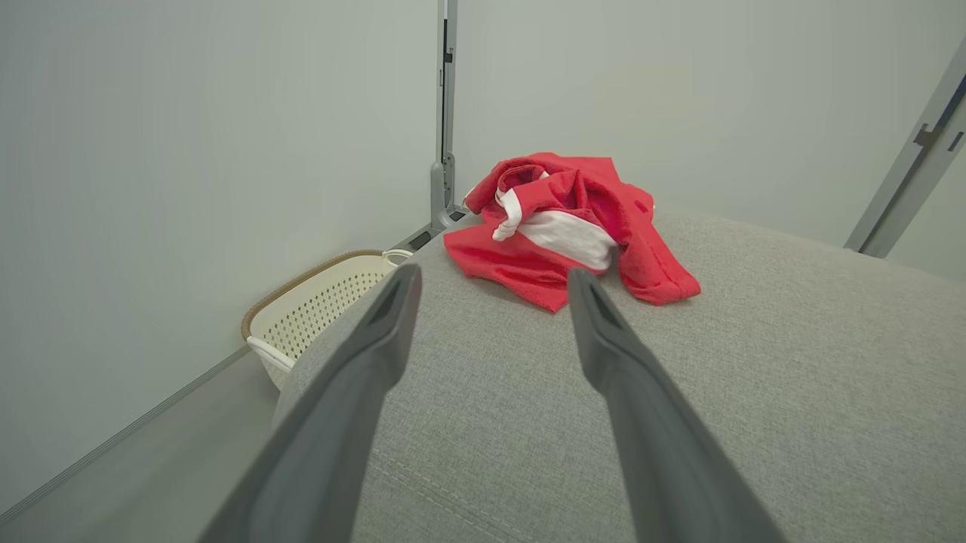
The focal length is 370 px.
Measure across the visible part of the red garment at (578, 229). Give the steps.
Physical span: about 20.6 cm
Endpoints: (444, 239), (652, 225)
Span in the image = sqrt((652 - 444)^2 + (239 - 225)^2) = 208 px
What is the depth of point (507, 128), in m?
0.96
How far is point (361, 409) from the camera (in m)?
0.07
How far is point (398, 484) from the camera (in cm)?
21.5
